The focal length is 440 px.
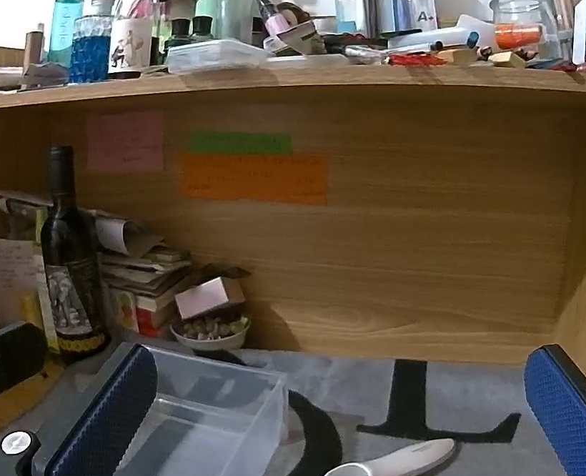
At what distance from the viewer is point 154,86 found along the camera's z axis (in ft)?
1.186

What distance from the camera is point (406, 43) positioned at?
355mm

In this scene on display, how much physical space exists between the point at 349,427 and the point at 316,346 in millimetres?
195

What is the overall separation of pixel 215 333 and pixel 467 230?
1.145 ft

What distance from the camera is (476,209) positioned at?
0.523 metres

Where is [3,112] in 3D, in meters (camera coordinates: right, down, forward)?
(-0.443, -0.183, 0.544)

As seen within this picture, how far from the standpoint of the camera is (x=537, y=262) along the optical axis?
513mm

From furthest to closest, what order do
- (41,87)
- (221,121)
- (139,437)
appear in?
1. (221,121)
2. (41,87)
3. (139,437)

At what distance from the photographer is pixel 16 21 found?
26.39 inches

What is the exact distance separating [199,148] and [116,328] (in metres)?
0.273

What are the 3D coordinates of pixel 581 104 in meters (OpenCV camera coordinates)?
(0.298, -0.140, 0.373)

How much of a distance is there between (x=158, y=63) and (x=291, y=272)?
32.7 centimetres

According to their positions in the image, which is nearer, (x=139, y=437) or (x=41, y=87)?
(x=139, y=437)

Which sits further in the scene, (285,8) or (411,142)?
(411,142)

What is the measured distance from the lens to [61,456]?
6.8 cm

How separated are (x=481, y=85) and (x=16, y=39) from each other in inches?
32.88

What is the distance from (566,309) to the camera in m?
0.481

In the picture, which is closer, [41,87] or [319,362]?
[41,87]

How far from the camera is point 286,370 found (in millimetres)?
539

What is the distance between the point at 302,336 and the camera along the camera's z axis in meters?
0.625

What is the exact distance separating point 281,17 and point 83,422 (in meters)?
0.464

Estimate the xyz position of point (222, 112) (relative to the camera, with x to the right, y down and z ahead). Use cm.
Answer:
(-9.8, -17.0, 58.2)

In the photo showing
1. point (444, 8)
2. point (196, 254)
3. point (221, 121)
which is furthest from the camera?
point (196, 254)
